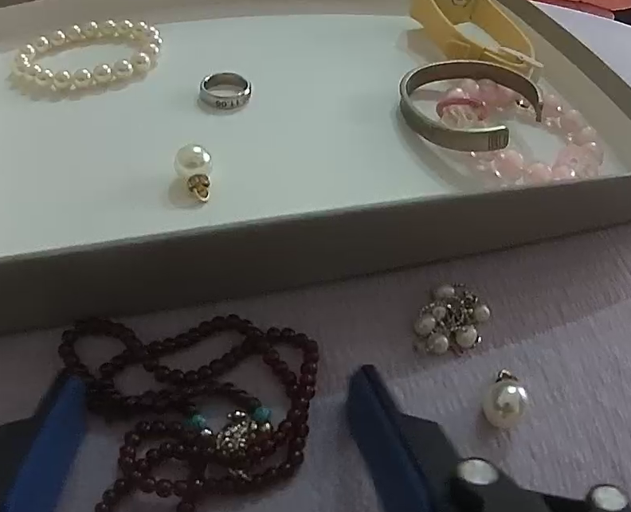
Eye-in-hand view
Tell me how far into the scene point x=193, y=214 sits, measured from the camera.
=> 15.6cm
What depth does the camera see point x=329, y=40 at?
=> 24.5cm
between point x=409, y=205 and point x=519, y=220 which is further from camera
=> point x=519, y=220
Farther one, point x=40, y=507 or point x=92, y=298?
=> point x=92, y=298
